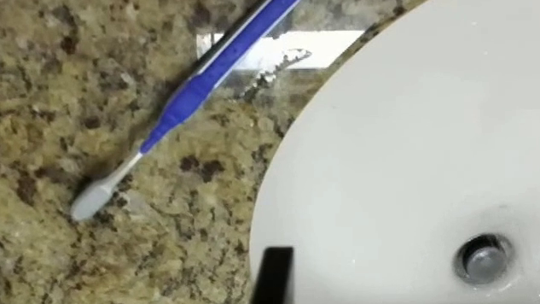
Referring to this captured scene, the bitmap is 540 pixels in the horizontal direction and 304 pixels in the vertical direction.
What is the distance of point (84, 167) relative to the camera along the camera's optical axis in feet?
1.038

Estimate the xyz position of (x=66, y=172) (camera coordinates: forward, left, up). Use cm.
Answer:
(31.8, 9.7, -1.1)

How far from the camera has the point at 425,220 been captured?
0.359 metres

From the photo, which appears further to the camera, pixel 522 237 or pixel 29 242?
pixel 522 237

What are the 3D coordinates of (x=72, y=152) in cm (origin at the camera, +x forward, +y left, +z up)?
(31.4, 9.2, -0.1)

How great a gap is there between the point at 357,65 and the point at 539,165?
0.439 ft

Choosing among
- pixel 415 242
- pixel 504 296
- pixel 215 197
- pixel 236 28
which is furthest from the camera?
pixel 504 296

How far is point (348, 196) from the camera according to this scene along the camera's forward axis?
1.113ft

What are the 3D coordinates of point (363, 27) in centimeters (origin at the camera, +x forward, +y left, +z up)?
(29.5, -4.4, 5.8)

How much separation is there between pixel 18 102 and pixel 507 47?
23.4 centimetres

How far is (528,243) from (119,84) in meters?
0.263

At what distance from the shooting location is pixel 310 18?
0.958 ft

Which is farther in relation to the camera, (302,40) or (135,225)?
(135,225)

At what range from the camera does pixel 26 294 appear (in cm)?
34.7

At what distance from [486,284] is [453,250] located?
4.5 centimetres

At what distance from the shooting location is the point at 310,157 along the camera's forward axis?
0.326m

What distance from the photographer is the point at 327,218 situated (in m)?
0.343

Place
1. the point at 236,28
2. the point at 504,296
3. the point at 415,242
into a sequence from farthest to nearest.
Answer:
1. the point at 504,296
2. the point at 415,242
3. the point at 236,28

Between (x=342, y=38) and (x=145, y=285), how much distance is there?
0.559 ft

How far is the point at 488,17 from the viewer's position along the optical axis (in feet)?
0.982

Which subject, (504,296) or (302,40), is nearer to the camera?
(302,40)

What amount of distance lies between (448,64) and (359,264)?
129 mm

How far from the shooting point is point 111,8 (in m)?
0.287
